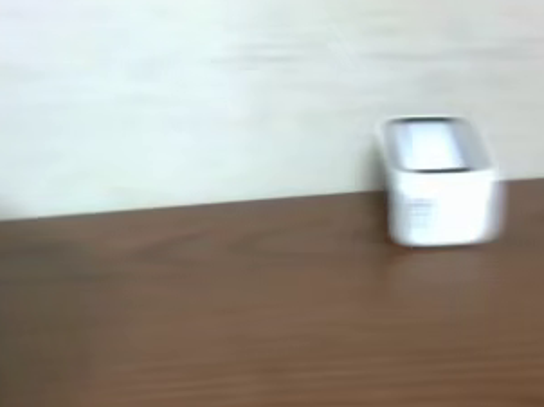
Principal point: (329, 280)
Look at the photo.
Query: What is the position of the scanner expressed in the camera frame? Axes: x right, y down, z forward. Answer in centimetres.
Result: (9.3, -6.5, 51.0)
